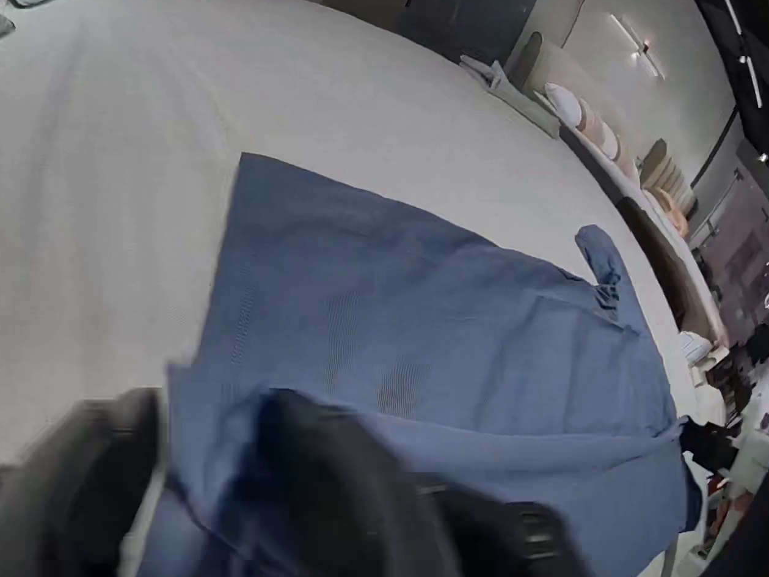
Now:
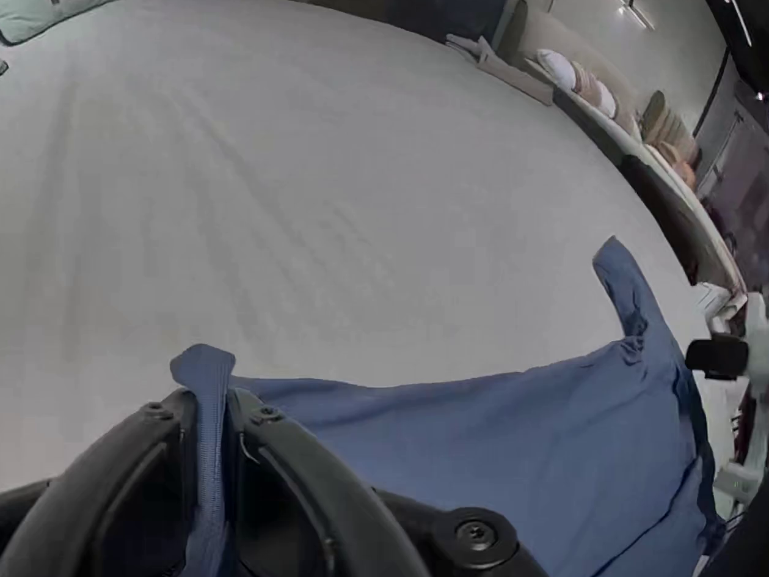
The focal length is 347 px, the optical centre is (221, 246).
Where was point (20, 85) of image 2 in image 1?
[24, 48]
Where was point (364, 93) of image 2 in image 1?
[375, 100]
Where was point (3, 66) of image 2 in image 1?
[9, 26]
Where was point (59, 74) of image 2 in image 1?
[66, 41]
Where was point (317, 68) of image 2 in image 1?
[329, 68]
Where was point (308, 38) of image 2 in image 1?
[323, 38]
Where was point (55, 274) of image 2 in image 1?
[35, 244]
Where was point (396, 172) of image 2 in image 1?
[402, 181]
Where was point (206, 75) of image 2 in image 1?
[217, 60]
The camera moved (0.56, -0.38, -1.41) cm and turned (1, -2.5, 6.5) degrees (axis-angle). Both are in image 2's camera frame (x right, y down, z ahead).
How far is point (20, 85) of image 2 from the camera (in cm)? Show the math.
Same point in image 1: (24, 48)
Lens distortion: too large to triangulate
Depth by eye: about 35.7 cm
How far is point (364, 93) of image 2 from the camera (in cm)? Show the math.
Same point in image 1: (375, 100)
Lens distortion: too large to triangulate
Depth by eye: about 40.4 cm
